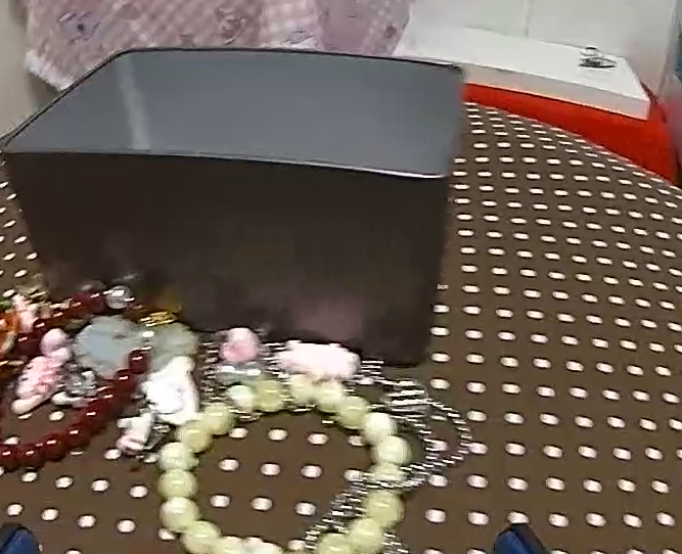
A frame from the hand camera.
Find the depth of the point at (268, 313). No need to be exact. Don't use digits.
Two hundred four millimetres.
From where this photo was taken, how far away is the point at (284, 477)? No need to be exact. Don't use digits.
One hundred seventy-one millimetres.
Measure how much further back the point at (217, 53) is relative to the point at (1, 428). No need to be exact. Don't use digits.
Sixty-three millimetres.
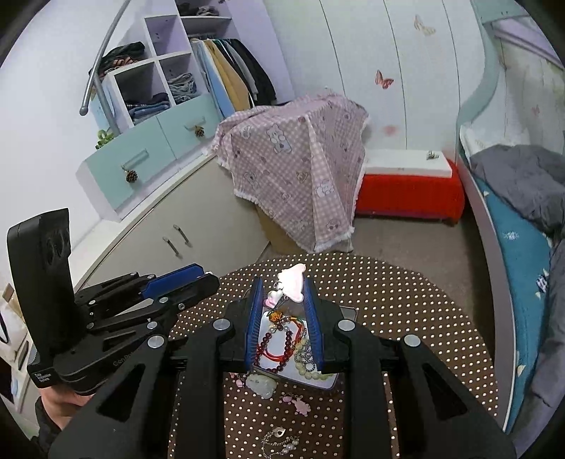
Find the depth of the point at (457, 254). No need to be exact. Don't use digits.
Nine hundred sixty-seven millimetres.
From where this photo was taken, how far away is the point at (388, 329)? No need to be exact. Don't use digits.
Two hundred thirty-nine millimetres.
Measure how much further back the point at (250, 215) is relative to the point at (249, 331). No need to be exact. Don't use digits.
One thousand one hundred fifty-four millimetres.
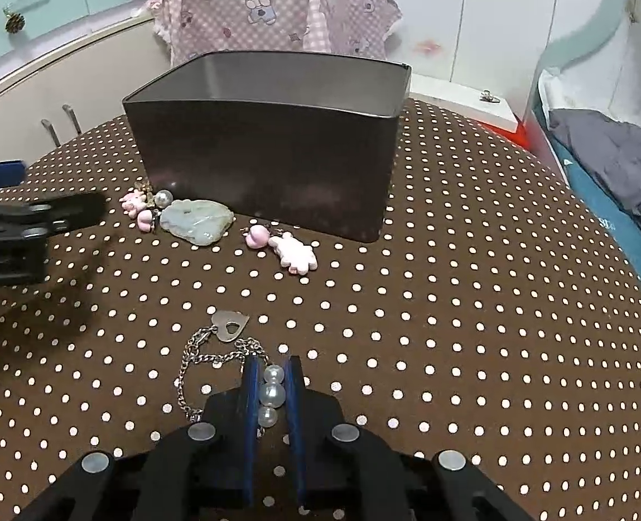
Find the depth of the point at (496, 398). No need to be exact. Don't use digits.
One hundred twenty-one millimetres.
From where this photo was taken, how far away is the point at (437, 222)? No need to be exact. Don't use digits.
One hundred ninety millimetres.
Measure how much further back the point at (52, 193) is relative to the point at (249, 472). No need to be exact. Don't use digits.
One hundred forty-five millimetres.
